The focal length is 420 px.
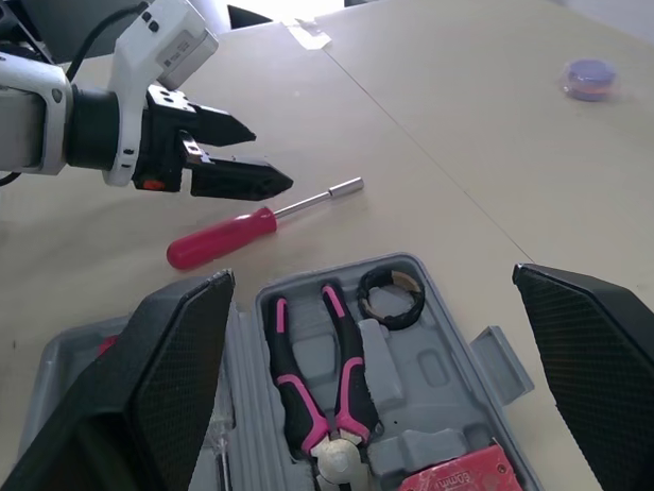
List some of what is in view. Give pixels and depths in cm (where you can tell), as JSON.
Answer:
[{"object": "black tape roll", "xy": [392, 297], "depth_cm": 27.9}, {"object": "pink tape measure", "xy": [455, 483]}]

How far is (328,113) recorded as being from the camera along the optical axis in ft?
1.534

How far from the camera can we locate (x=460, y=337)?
247 millimetres

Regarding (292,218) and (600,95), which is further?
(600,95)

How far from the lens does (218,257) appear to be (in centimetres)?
32.3

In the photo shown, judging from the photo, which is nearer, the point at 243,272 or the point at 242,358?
the point at 242,358

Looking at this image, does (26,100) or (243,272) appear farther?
(243,272)

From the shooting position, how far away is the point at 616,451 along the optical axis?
6.7cm

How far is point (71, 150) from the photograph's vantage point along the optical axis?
25.3cm

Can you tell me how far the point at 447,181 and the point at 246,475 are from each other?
0.927 feet

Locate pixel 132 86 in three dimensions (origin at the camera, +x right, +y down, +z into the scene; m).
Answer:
(-0.114, -0.092, 0.245)

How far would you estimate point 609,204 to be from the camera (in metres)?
0.347

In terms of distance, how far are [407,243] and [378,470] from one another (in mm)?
167

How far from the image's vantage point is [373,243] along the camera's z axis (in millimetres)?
327

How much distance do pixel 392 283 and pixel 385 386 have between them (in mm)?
75

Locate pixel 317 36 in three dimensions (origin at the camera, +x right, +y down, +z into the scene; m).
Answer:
(-0.014, -0.300, 0.604)

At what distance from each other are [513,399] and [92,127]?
0.930ft

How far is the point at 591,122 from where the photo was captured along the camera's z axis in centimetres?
43.1
